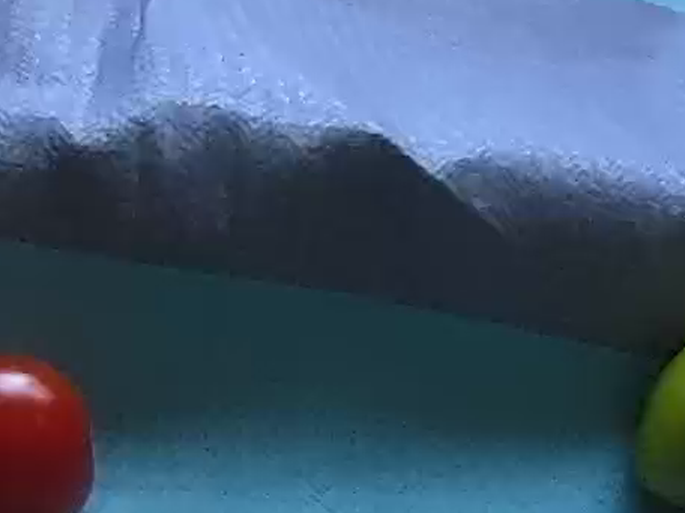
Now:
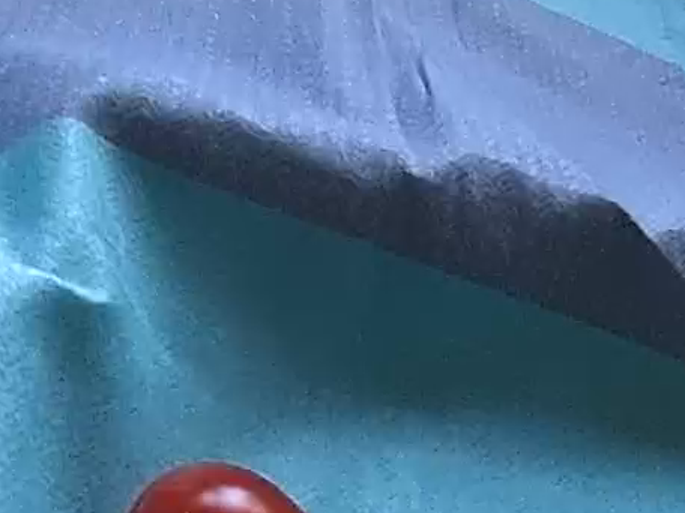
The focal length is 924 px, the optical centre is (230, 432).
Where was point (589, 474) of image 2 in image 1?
[378, 494]
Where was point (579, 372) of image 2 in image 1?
[354, 361]
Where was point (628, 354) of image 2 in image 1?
[424, 327]
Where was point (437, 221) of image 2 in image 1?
[116, 197]
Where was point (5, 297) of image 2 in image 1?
out of view
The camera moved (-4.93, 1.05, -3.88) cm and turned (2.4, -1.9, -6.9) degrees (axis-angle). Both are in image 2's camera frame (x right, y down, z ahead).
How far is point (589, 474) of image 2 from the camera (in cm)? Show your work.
Match in image 1: (378, 494)
Lens distortion: too large to triangulate
Estimated depth ≈ 18.6 cm
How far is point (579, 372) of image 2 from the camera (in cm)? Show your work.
Match in image 1: (354, 361)
Lens distortion: too large to triangulate
Estimated depth ≈ 19.0 cm
